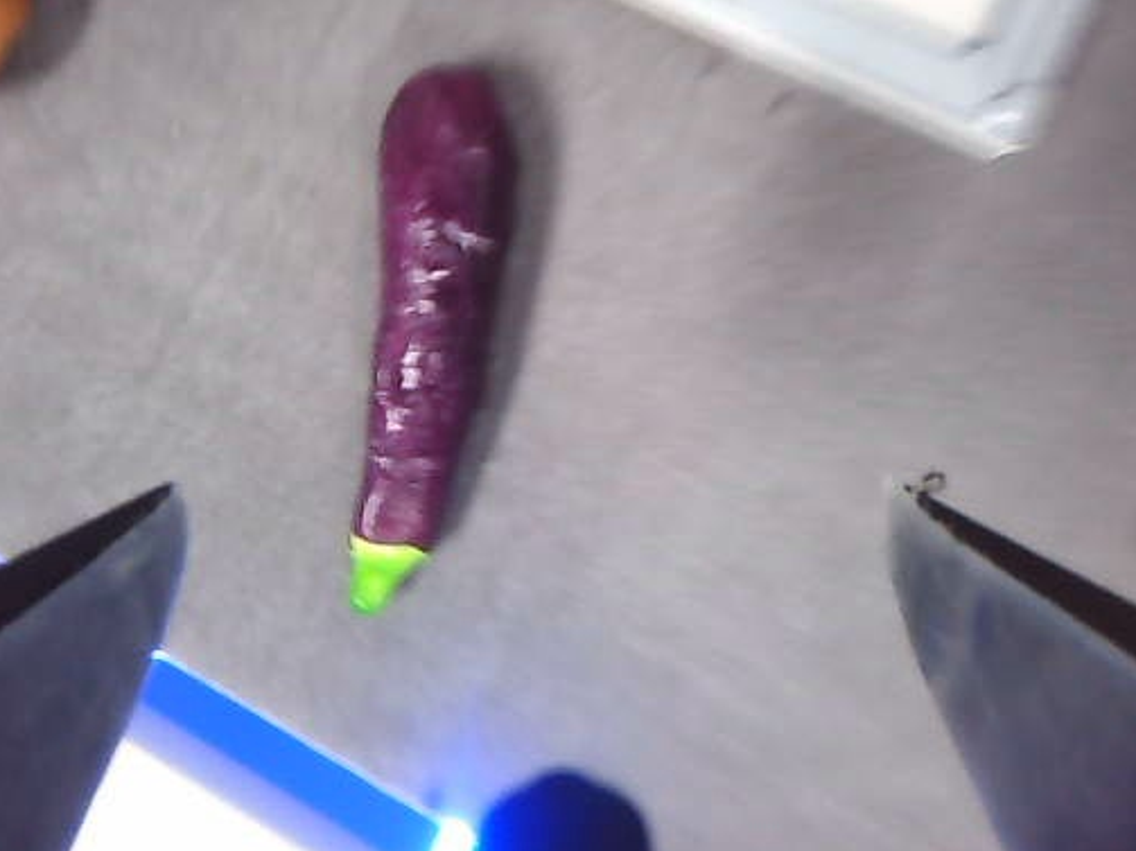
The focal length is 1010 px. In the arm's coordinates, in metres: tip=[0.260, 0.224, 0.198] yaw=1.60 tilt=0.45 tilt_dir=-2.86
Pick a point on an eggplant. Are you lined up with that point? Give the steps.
Eggplant: at (448, 154)
Where the gripper would land: (617, 436)
Gap right in the picture ≈ -0.048 m
Gap up in the picture ≈ 0.083 m
Picture right, in the arm's axes = (cos(yaw), sin(yaw)) = (cos(1.60), sin(1.60)) = (-0.029, 1.000)
Picture up, in the arm's axes = (-sin(yaw), cos(yaw)) = (-1.000, -0.029)
Move = gap right * picture right + gap up * picture up = -0.048 * (-0.029, 1.000) + 0.083 * (-1.000, -0.029) = (-0.082, -0.050) m
Target = tip + move = (0.260, 0.224) + (-0.082, -0.050) = (0.178, 0.174) m
Length of the move = sqrt((-0.082)^2 + (-0.050)^2) = 0.096 m
Lined up (within 0.02 m)? 0.096 >= 0.02, so no
